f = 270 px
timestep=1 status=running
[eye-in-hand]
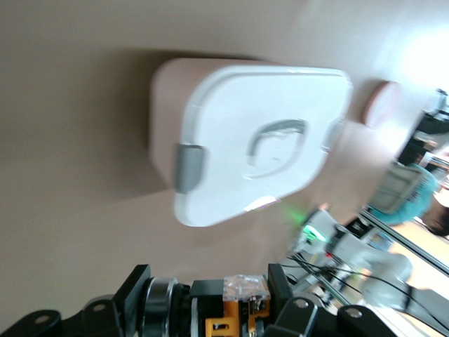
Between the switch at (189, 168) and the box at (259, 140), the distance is 117 mm.
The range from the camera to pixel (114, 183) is 459 mm.
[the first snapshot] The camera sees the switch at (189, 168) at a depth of 326 mm.
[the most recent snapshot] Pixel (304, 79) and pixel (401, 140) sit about 1349 mm from each other.
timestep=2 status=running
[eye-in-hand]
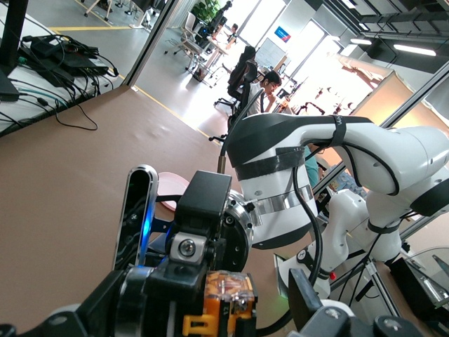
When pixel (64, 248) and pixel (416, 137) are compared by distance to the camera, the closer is pixel (416, 137).
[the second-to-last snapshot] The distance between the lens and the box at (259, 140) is 387 mm.
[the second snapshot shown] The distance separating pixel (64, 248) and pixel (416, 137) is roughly 739 mm.
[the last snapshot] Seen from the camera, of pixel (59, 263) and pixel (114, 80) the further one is pixel (114, 80).
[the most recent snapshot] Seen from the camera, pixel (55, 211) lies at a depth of 643 mm.
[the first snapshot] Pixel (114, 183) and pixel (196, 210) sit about 171 mm from each other.
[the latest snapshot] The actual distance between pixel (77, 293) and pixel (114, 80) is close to 1088 mm.
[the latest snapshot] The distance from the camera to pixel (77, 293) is 542 mm.
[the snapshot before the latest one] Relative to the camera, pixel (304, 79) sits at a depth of 377 mm.
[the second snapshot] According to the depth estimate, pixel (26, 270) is 516 mm from the camera.
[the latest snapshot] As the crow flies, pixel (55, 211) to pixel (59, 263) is 138 mm.
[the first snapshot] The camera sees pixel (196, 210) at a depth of 380 mm.
